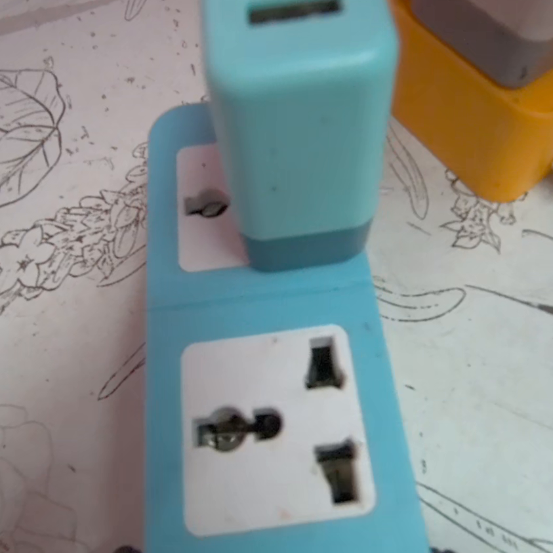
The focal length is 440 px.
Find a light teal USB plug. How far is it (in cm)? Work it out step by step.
Location: (298, 142)
Edges: (209, 106), (392, 95)
Span in pixels = √((392 − 209)² + (106 − 95)²) = 183 px
True span ≈ 2.4 cm
Depth = focal length × true span ÷ span in pixels = 440 × 2.4 ÷ 183 = 5.8 cm
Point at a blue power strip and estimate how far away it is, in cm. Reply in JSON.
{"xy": [279, 429], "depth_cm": 7.5}
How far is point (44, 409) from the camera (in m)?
0.116
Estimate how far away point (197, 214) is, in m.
0.091
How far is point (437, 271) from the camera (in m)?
0.126
